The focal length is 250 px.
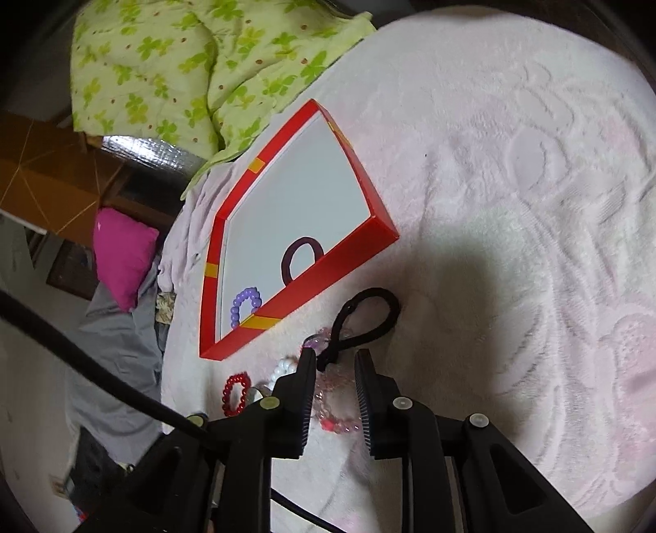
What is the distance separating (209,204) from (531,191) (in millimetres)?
647

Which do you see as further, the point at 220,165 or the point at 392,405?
the point at 220,165

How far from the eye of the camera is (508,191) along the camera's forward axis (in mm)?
112

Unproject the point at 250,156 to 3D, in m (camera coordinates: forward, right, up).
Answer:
(0.508, -0.190, 0.309)

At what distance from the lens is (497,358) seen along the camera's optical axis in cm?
9.8

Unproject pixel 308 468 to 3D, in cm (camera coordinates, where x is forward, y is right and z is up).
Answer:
(15.9, -1.8, -13.8)

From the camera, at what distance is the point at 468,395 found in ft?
0.337

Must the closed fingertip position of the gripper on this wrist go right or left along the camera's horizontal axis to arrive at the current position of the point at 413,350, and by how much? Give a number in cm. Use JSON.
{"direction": "right", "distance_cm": 4.3}

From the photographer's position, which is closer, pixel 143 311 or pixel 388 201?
pixel 388 201

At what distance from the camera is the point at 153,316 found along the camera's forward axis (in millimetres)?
699

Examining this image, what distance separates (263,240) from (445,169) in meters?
0.211

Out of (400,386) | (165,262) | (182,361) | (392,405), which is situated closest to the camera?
(392,405)

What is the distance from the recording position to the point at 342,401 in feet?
0.502

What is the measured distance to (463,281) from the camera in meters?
0.121

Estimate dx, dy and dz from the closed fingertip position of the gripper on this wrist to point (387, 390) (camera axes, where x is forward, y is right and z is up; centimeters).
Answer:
(-4.2, 2.0, -0.1)

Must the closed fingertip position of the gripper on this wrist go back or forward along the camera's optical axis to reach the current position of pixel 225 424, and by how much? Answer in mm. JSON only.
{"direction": "back", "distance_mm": 58}

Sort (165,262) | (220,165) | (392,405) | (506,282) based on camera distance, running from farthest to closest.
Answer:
(165,262), (220,165), (506,282), (392,405)

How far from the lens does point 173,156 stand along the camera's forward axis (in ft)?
2.681

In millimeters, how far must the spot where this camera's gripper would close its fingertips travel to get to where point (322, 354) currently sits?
33

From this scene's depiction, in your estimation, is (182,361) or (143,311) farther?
(143,311)

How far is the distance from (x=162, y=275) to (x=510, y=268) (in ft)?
2.961

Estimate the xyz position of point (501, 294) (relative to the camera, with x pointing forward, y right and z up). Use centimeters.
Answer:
(10.5, 8.4, -0.3)

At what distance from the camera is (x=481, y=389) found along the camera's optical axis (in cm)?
9.9

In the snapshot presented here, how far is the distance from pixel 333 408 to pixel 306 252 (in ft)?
0.423

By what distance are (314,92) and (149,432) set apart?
1050 mm

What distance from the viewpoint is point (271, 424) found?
72 millimetres

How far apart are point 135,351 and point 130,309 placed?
16.5 cm
